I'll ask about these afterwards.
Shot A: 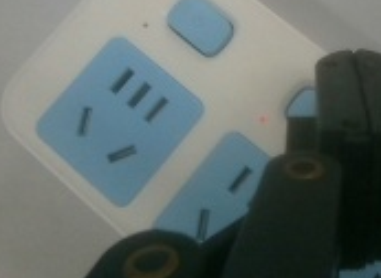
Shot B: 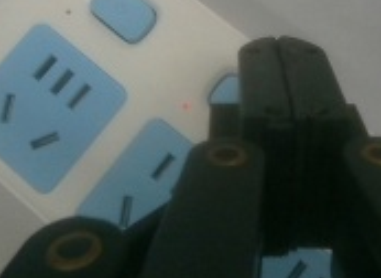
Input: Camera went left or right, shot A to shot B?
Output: Right.
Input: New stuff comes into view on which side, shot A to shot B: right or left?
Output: Right.
